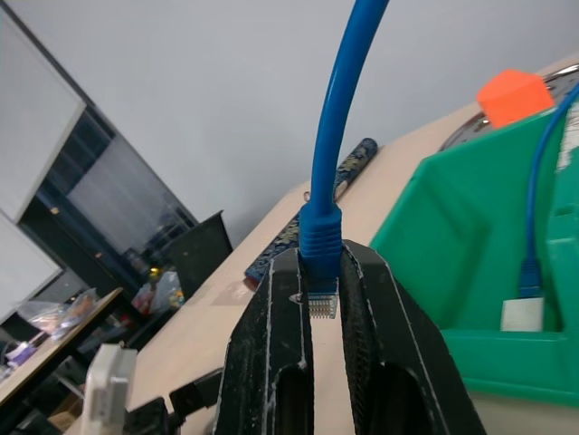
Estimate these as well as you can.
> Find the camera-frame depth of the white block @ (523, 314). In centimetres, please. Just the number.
18.8
